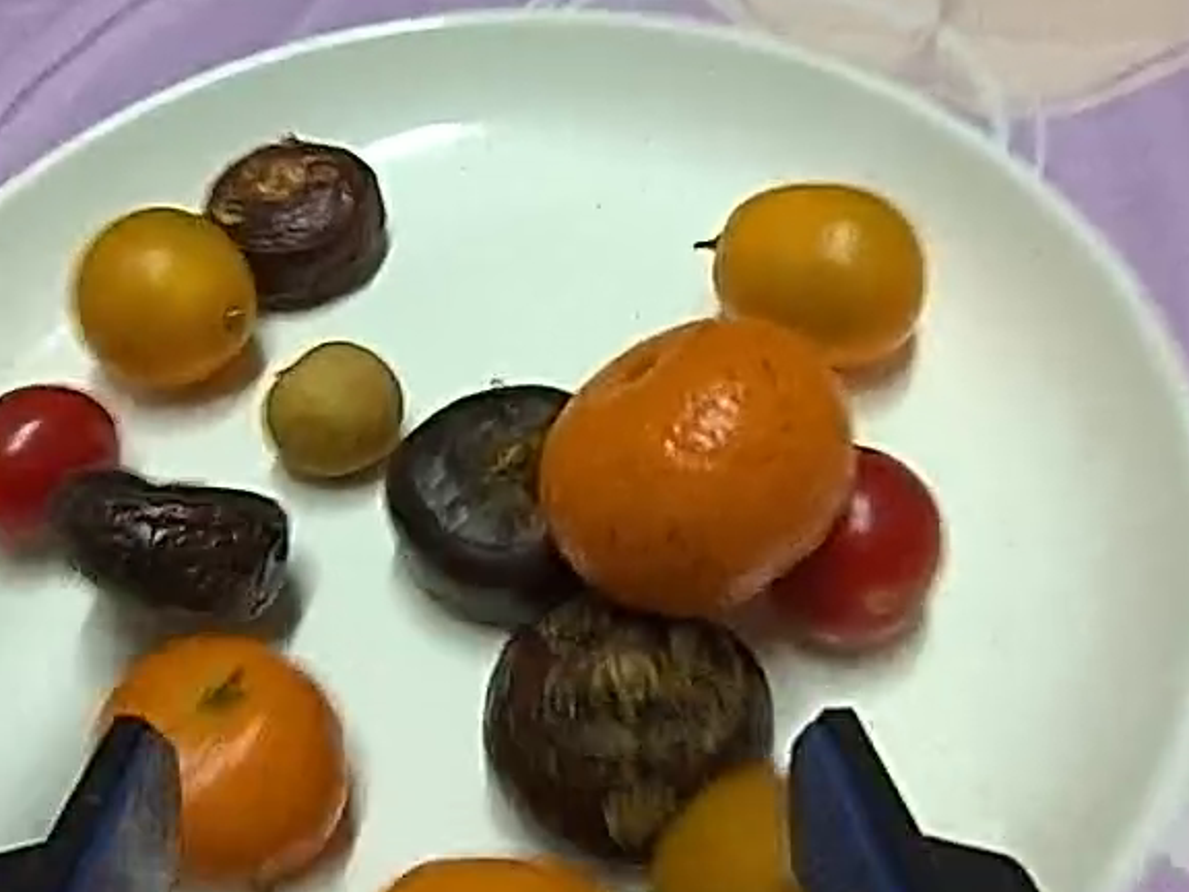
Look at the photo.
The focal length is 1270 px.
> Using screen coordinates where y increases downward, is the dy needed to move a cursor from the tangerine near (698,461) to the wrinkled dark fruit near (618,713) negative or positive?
positive
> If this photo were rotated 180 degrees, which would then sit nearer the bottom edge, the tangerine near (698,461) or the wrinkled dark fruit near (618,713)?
the tangerine
